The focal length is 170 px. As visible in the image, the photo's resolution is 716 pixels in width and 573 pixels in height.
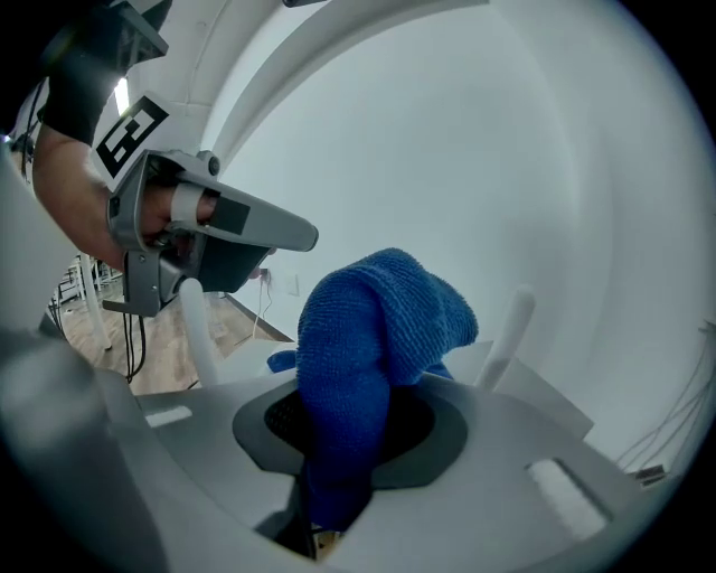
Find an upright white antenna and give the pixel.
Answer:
[197,330]

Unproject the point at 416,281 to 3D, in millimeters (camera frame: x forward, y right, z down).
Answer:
(69, 25, 0)

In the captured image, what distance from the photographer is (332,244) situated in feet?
1.629

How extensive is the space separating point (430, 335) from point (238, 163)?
1.564 meters

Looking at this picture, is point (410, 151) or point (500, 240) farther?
point (410, 151)

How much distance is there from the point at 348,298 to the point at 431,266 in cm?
30.8

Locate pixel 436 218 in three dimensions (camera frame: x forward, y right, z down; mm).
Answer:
(308, 159, -126)

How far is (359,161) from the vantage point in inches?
15.31

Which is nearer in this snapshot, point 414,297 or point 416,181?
point 414,297

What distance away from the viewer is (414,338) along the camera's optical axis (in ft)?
0.206

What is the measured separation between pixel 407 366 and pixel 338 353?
29mm

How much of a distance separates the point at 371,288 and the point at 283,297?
751mm

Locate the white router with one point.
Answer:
(554,402)

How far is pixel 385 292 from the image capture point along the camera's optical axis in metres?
0.066

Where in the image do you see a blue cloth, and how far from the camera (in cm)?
(375, 335), 6.9 cm

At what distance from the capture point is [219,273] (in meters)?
0.124

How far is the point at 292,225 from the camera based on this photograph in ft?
0.377

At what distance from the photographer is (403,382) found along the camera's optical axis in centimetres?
6.6

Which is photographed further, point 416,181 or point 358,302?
point 416,181

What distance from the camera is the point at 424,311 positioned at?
0.212ft
